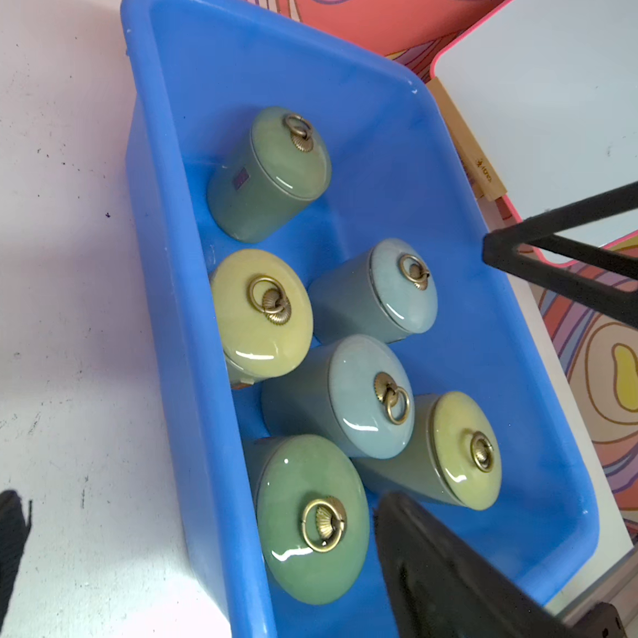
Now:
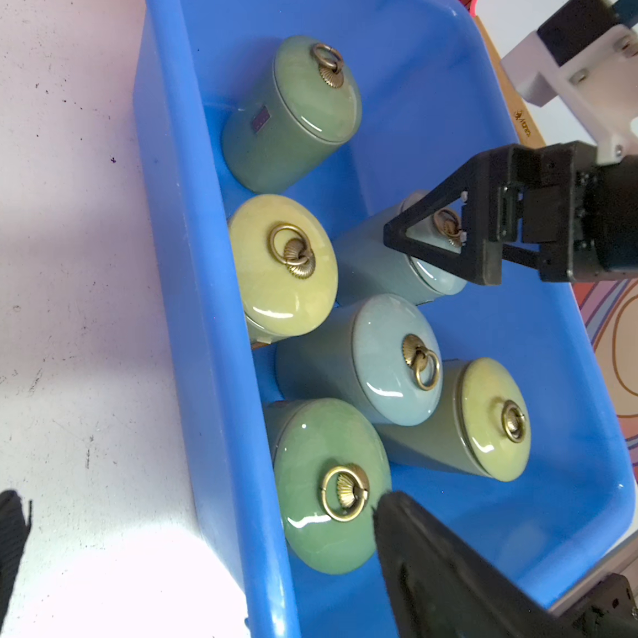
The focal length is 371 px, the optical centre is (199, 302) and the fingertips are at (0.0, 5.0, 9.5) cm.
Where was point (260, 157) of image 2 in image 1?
[241, 210]
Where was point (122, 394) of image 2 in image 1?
[115, 434]
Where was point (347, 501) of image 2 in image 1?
[326, 532]
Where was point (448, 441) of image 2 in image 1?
[422, 472]
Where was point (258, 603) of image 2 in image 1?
[241, 631]
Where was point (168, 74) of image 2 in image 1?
[152, 133]
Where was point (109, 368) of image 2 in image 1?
[103, 410]
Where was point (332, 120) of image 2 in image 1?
[303, 179]
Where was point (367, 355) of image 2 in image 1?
[342, 393]
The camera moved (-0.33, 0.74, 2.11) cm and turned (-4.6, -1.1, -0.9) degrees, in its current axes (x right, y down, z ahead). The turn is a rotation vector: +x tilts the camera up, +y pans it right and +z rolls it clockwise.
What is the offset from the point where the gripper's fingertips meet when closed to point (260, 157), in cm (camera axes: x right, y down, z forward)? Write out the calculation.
In image 1: (241, 210)
Lens distortion: small, but non-square pixels can throw off triangulation
Depth ≈ 29.0 cm
Right of the camera ≈ 4.7 cm
Down from the camera ≈ -10.6 cm
Offset = (right, down, depth) − fingertips = (4.7, -10.6, 29.0) − (0.0, 5.0, 9.5) = (4.7, -15.6, 19.5) cm
Between the fingers? no
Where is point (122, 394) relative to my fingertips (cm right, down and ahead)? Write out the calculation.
In image 1: (115, 434)
Lens distortion: small
With the camera's turn undone = (115, 434) rotated by (4.6, 1.1, 0.9) degrees = (123, 400)
Parallax in y = 400 − 394 = 6 px, too small to triangulate
Depth ≈ 24.5 cm
Right of the camera ≈ -5.1 cm
Down from the camera ≈ 5.7 cm
Offset = (right, down, depth) − fingertips = (-5.1, 5.7, 24.5) − (0.0, 5.0, 9.5) = (-5.1, 0.7, 15.0) cm
Between the fingers? no
